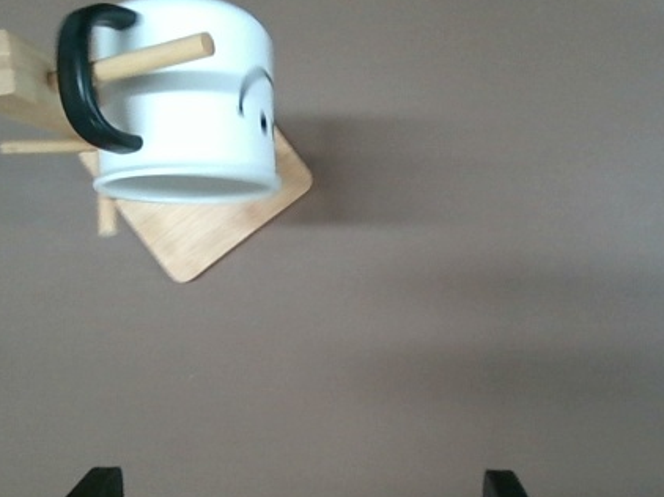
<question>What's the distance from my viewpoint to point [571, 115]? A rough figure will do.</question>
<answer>57 cm</answer>
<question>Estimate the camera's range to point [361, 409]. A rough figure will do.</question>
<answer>58 cm</answer>
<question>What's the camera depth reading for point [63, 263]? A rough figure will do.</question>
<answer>59 cm</answer>
